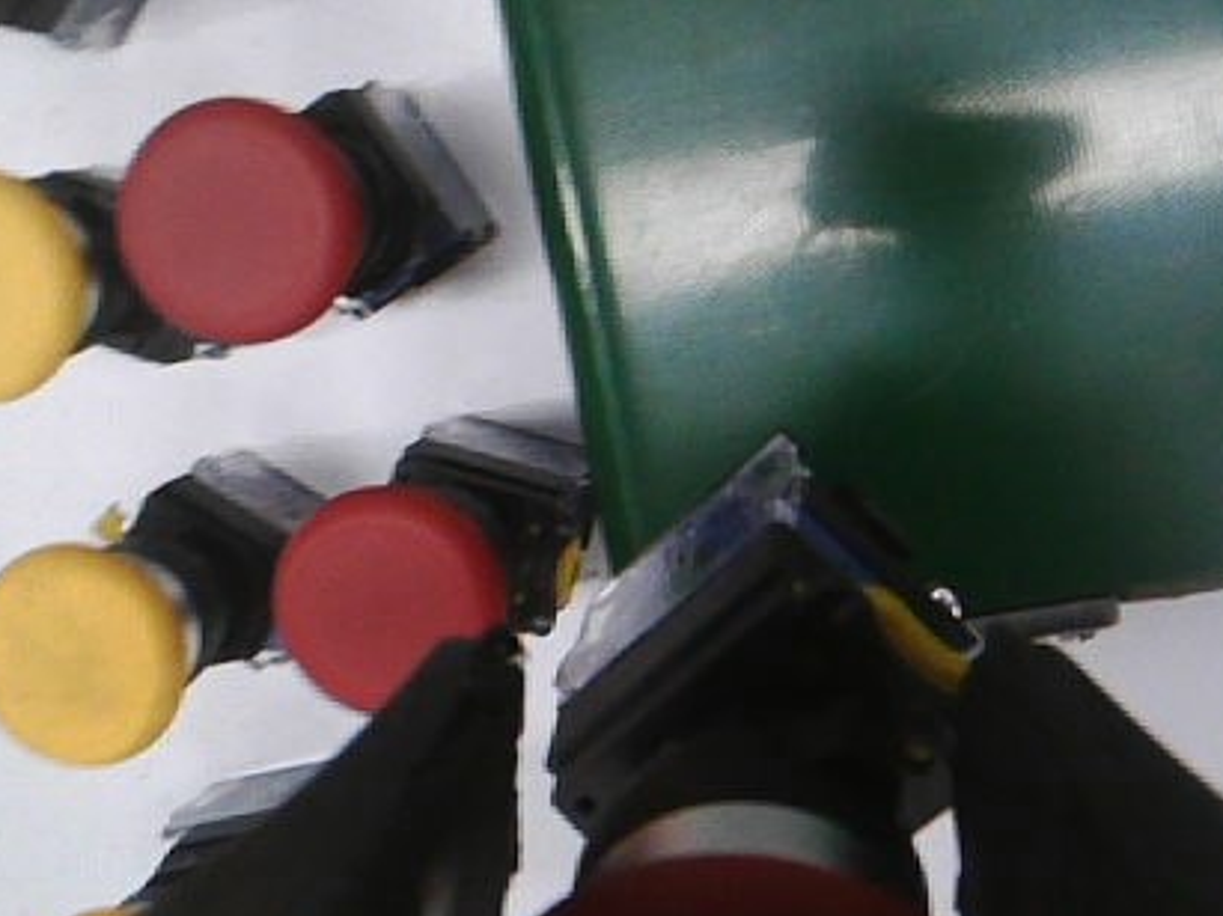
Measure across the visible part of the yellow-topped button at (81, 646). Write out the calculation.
Real span: about 3.7 cm
Edges: (81, 545), (81, 762)
Span in the image = 762 - 545 = 217 px
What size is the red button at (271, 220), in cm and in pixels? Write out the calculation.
Real span: about 3.9 cm
Edges: (120, 220), (364, 220)
Span in the image = 364 - 120 = 244 px
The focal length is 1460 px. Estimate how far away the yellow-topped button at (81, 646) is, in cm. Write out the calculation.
Distance from the camera = focal length * real span / span in the image = 1460 * 3.7 / 217 = 24.9 cm
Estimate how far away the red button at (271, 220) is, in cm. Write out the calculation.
Distance from the camera = focal length * real span / span in the image = 1460 * 3.9 / 244 = 23.3 cm
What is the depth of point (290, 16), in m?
0.296
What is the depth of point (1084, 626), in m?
0.223
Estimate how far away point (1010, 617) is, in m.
0.223
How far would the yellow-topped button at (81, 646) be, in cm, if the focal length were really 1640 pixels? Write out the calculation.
Distance from the camera = focal length * real span / span in the image = 1640 * 3.7 / 217 = 28.0 cm
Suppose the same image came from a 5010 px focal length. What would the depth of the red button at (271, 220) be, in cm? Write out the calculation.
Distance from the camera = focal length * real span / span in the image = 5010 * 3.9 / 244 = 80.1 cm
